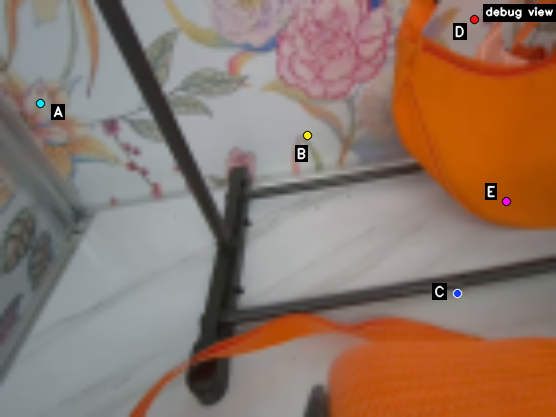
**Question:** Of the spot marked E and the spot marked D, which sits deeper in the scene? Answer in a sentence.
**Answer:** The spot marked D is the farther one.

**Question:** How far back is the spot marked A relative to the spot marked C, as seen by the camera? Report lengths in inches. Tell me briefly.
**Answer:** Just about 7.5 inches.

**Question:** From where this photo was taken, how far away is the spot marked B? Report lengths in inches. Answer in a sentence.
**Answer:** The depth is 20.4 inches.

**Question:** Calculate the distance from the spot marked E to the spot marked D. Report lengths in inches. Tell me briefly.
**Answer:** About 10.5 inches apart.

